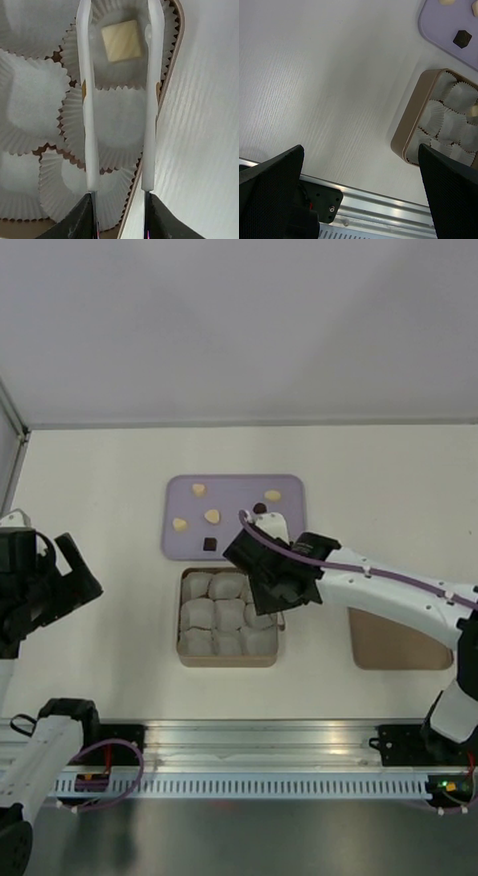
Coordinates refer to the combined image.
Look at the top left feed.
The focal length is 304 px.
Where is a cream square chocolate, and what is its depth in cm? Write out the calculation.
Location: (120, 41)
Edge pixels: (118, 23), (126, 59)
Size in the image = sqrt((126 - 118)^2 + (59 - 23)^2) = 37 px
Actual size ≈ 2.4 cm
Distance = focal length * actual size / size in the image = 304 * 2.4 / 37 = 19.7 cm
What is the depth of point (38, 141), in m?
0.23
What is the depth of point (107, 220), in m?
0.24
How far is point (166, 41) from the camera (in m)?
0.19
